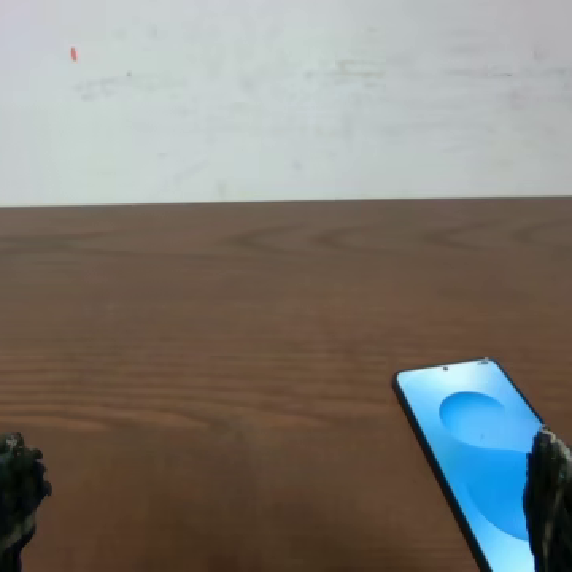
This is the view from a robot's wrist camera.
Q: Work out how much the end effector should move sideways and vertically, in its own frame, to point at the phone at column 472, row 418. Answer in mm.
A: 111 mm right and 136 mm down
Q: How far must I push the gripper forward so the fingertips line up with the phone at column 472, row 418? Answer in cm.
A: Approximately 17 cm
